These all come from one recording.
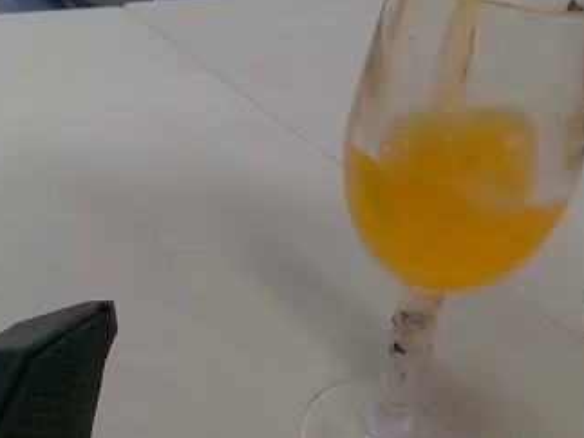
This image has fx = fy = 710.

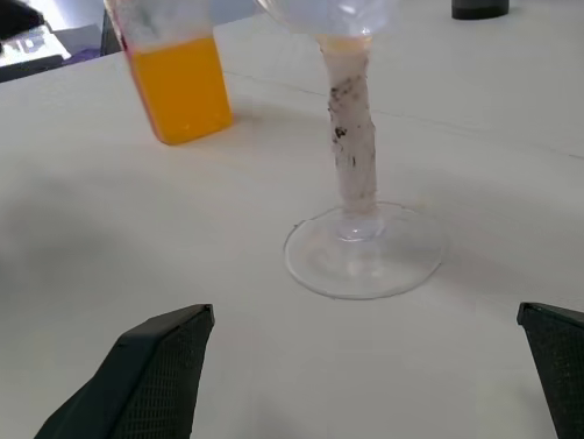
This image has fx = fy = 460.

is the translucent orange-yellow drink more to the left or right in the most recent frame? Left
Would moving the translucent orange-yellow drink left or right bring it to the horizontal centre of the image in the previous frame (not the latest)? Left
